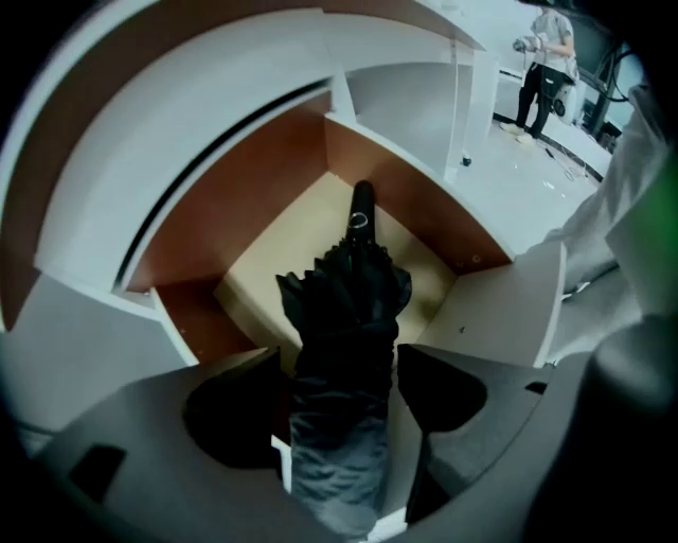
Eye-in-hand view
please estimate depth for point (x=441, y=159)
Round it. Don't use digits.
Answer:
fifty-four centimetres
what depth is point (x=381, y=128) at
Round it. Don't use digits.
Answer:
fifty-five centimetres
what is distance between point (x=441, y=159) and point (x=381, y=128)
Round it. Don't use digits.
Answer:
twenty-nine centimetres
